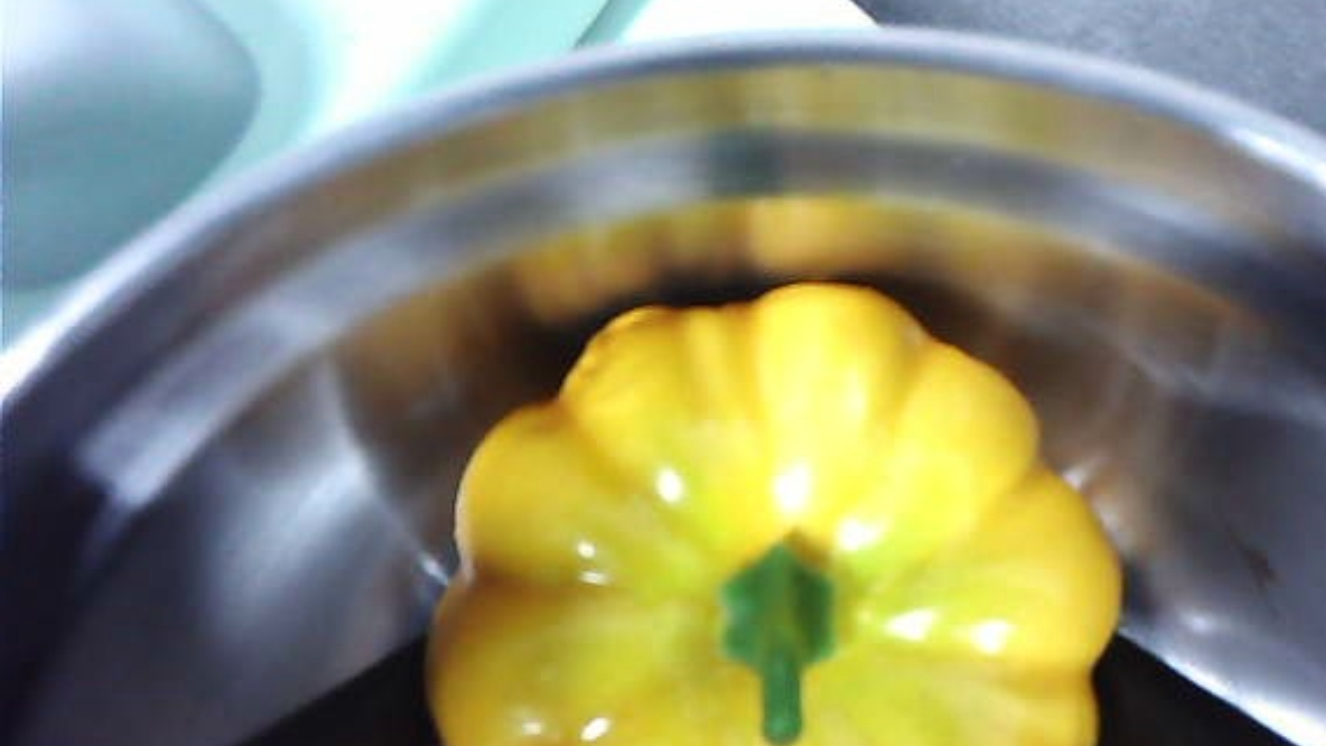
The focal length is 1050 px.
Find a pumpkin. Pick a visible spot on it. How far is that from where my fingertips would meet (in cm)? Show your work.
Where the fingertips would meet: at (772, 668), depth ≈ 12.3 cm
Pumpkin: at (774, 625), depth ≈ 9.7 cm
Forward = object depth - fingertip depth = 9.7 - 12.3 = -2.6 cm
Right of the fingertips ≈ 0.0 cm
Down from the fingertips ≈ -1.0 cm
Straight-line distance = √(forward² + right² + down²) = √((-2.6)² + 0.0² + (-1.0)²) = 2.8 cm
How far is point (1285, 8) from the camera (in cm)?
20.8
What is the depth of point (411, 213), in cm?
9.1
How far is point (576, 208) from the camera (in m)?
0.10
